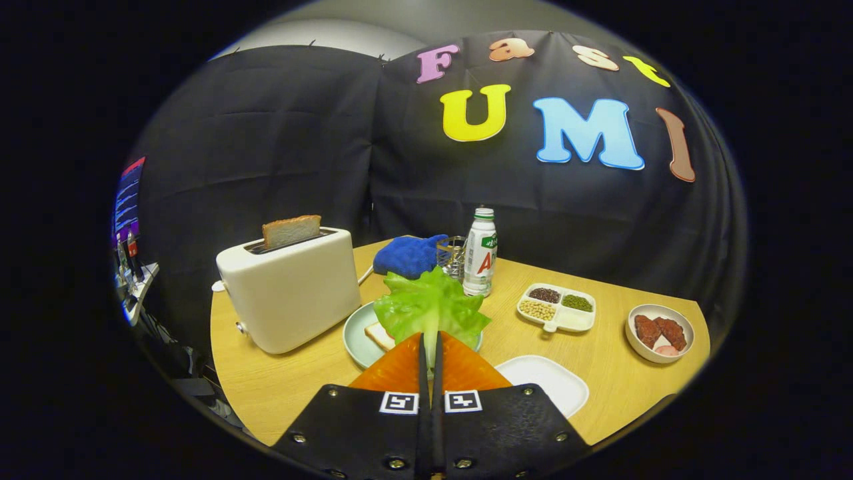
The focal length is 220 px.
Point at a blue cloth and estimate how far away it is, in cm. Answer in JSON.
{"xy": [408, 255], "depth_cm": 56.7}
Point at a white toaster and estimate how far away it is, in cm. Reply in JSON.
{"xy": [290, 297], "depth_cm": 25.1}
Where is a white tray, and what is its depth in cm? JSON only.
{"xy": [546, 380], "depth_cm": 21.0}
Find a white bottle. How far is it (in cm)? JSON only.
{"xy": [482, 253], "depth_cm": 43.0}
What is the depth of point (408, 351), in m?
0.12
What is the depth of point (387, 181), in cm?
108.1
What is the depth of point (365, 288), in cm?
49.6
